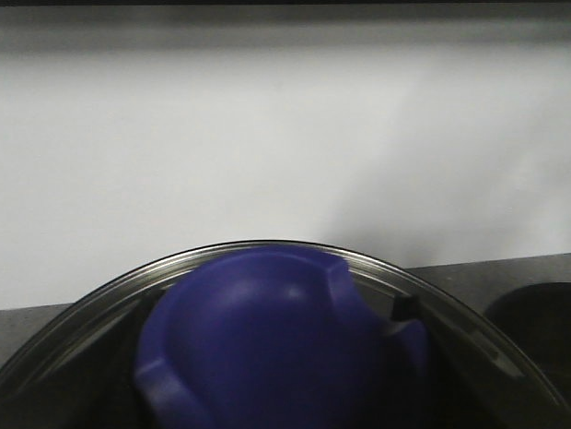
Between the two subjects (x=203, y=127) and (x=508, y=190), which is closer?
(x=203, y=127)

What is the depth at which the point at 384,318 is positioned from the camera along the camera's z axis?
4.19 inches

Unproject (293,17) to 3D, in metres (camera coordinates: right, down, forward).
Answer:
(0.006, -0.151, 0.345)

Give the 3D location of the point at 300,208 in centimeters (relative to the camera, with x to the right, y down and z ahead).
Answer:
(1.5, -0.6, 45.8)

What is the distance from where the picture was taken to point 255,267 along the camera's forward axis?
112 millimetres

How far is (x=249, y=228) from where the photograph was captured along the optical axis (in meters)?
0.46

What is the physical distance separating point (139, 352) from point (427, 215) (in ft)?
1.45

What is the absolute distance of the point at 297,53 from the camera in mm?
362

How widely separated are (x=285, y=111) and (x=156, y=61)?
112 mm

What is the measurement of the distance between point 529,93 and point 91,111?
384 millimetres

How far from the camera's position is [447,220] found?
0.50 metres

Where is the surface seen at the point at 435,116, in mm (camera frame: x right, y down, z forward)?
(138, -90, 417)

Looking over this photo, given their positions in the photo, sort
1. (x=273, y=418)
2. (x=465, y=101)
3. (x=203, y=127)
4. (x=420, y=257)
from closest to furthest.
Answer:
(x=273, y=418) → (x=203, y=127) → (x=465, y=101) → (x=420, y=257)

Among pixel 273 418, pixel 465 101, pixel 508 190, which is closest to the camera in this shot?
pixel 273 418

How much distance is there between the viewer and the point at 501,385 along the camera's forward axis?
7.6 cm

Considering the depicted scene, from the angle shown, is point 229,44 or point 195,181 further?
point 195,181

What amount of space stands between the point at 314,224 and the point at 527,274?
0.879 feet

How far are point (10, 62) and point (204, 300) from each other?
318 millimetres

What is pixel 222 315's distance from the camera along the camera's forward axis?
10.5cm

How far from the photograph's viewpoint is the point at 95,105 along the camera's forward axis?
36.0 cm

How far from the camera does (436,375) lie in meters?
0.09

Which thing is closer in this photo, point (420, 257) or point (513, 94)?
point (513, 94)

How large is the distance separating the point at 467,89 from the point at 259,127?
0.19 m
